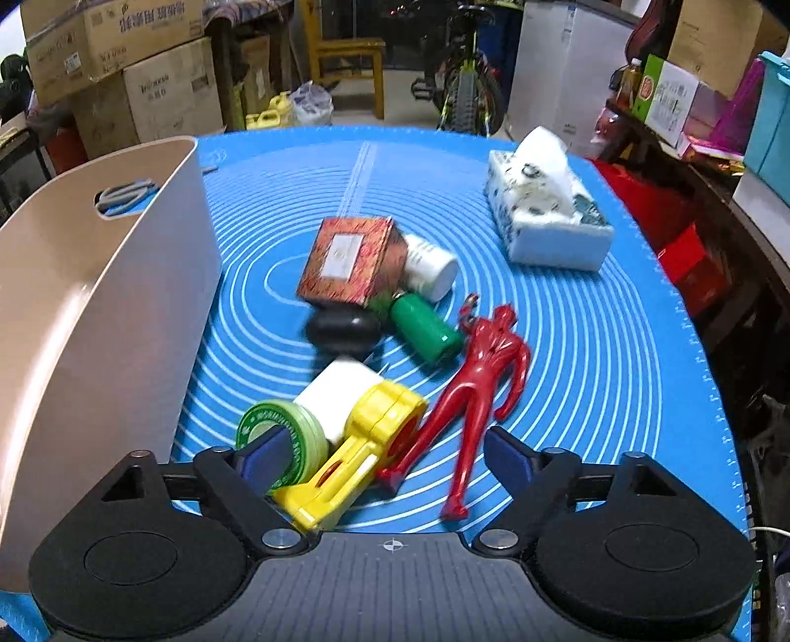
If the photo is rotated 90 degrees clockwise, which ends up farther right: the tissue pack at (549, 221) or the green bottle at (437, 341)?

the tissue pack

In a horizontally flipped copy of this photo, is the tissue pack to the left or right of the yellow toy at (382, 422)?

left

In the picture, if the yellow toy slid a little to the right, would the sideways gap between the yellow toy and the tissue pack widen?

no

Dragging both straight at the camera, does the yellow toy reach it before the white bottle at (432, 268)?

yes

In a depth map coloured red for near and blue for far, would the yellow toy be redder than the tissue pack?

yes

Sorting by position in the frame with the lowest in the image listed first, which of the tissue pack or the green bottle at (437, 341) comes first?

the green bottle

